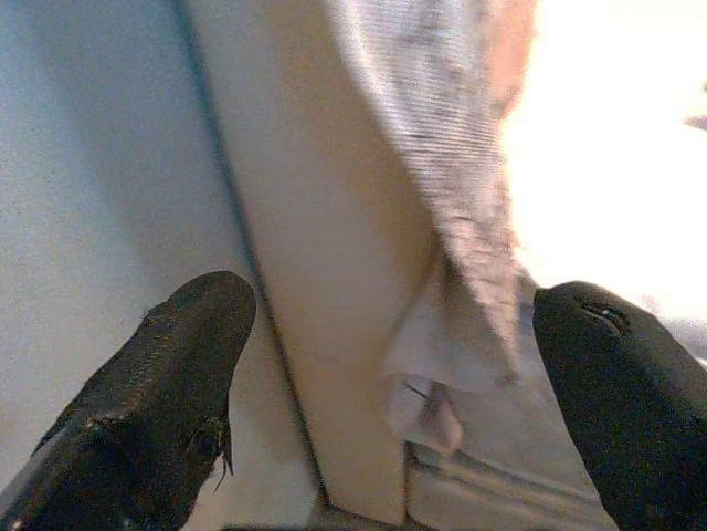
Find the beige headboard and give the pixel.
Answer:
(333, 277)

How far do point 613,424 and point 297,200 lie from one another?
27.1 centimetres

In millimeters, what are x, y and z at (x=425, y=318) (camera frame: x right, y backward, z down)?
(48, -313, 36)

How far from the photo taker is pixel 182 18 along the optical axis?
0.893 feet

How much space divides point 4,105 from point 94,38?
0.060 meters

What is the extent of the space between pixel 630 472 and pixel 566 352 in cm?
2.4

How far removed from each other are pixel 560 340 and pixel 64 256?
24.5 centimetres

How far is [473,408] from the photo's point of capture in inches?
18.43

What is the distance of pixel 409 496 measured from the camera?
62.8 centimetres

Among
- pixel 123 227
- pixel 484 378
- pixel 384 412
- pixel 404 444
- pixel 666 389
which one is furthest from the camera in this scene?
pixel 404 444

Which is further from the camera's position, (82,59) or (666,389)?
(82,59)

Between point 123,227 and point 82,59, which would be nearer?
point 82,59

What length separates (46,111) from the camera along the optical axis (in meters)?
0.214

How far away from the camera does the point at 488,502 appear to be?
0.566 meters

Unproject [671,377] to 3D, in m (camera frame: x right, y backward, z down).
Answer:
(0.045, -0.064, 0.016)

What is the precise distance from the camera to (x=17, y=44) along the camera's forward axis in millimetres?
198

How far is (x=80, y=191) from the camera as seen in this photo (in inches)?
9.40

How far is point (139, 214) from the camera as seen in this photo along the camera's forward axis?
11.00 inches
